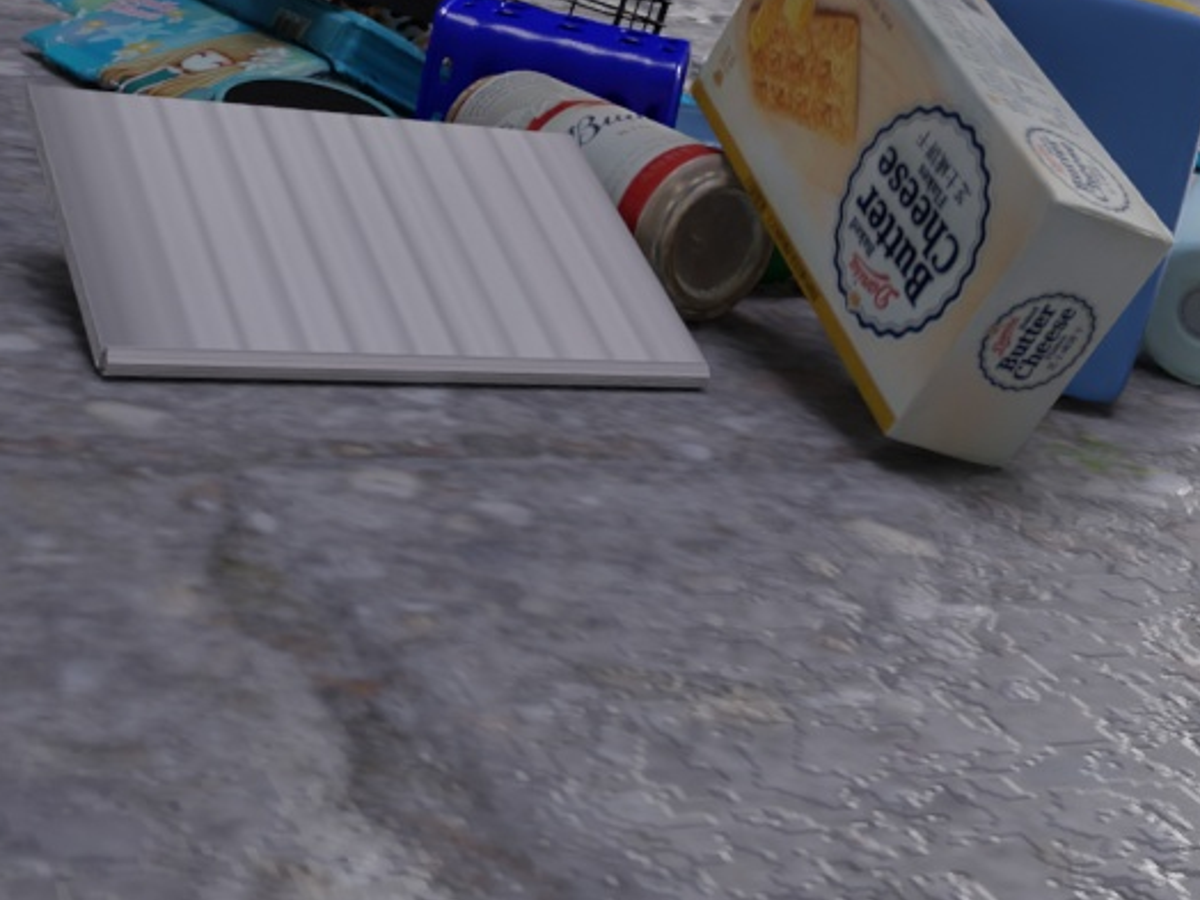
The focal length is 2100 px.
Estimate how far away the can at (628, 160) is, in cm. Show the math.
Opposite edges: (491, 74), (750, 292)
True size ≈ 13.9 cm
Size in the image = sqrt((750 - 491)^2 + (292 - 74)^2) = 339 px
Distance from the camera = focal length * true size / size in the image = 2100 * 13.9 / 339 = 86.1 cm
